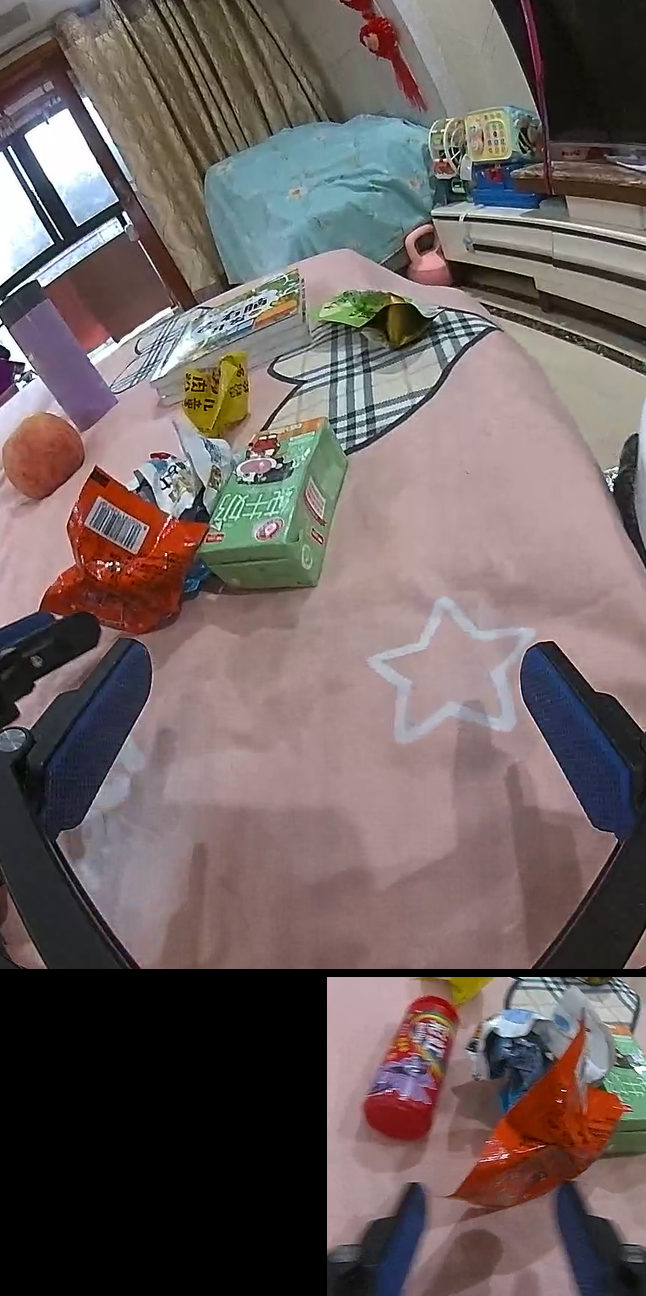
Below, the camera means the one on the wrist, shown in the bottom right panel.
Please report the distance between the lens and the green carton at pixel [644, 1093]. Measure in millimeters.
It's roughly 178 millimeters from the lens.
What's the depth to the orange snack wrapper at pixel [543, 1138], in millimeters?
Depth: 118 millimeters.
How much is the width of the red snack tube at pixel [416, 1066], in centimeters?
Looks like 3.2 centimeters.
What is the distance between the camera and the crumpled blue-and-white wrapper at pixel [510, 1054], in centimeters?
Close to 15.5 centimeters.
